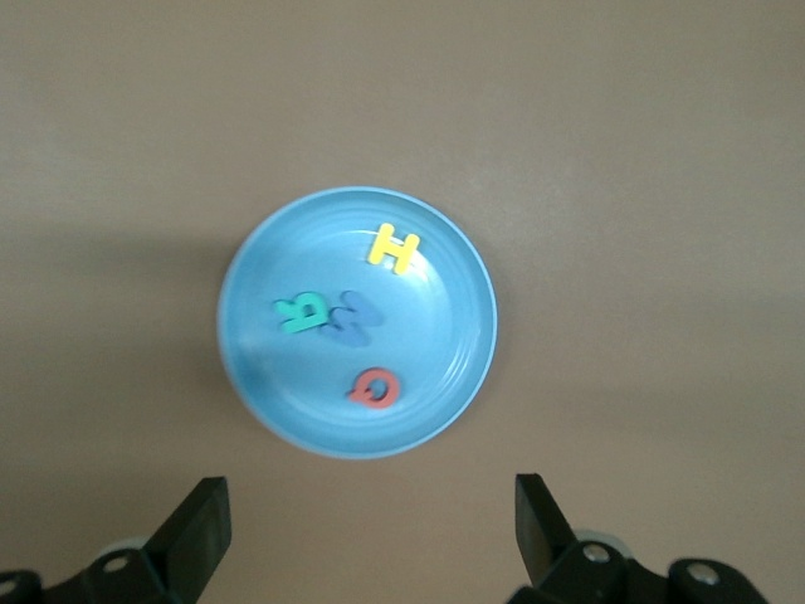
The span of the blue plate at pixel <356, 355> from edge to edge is 0.196 m.
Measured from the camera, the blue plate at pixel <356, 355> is 0.370 m away.
